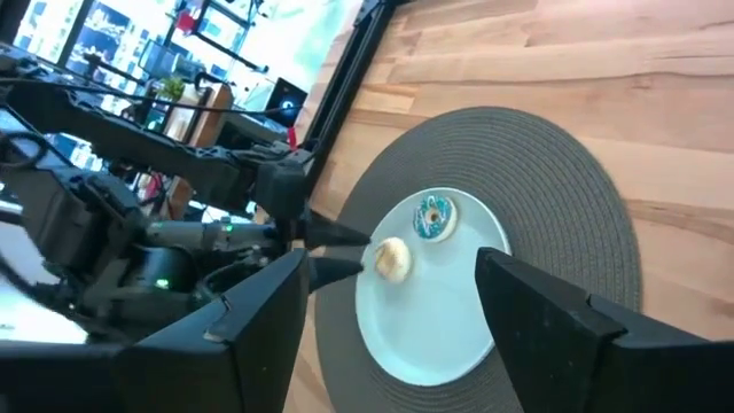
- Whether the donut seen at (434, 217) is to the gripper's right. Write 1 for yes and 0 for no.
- 1
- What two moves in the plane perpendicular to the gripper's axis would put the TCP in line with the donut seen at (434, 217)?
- 2.4 inches right; 3.6 inches down.
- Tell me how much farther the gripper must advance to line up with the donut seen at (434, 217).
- 10.2 inches.
